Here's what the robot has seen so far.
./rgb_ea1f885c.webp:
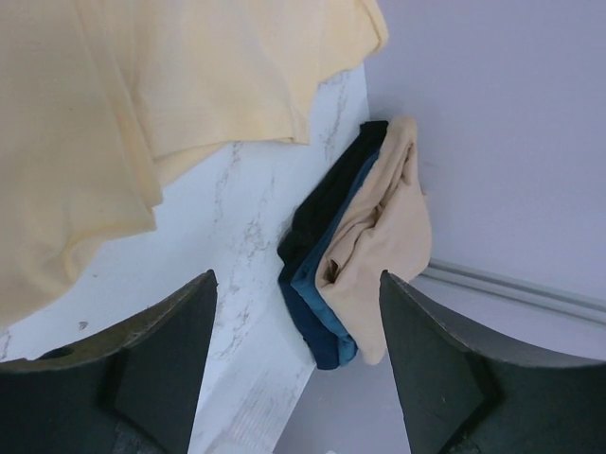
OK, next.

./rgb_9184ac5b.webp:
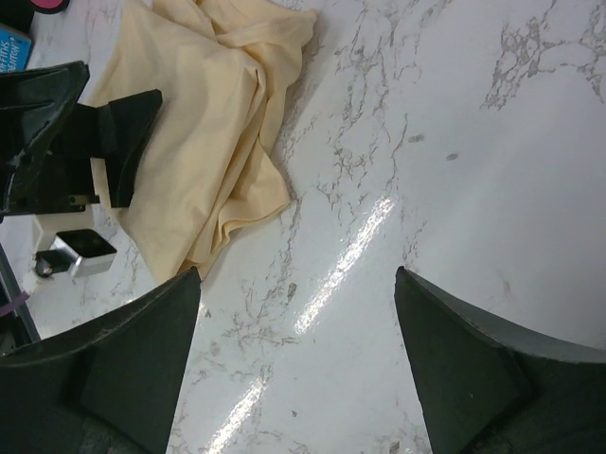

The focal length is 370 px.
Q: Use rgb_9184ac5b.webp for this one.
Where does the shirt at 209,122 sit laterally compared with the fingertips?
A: I'd say 70 mm left.
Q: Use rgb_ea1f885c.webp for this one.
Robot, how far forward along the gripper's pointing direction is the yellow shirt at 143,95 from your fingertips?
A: 106 mm.
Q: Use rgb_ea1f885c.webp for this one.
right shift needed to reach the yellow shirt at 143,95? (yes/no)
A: no
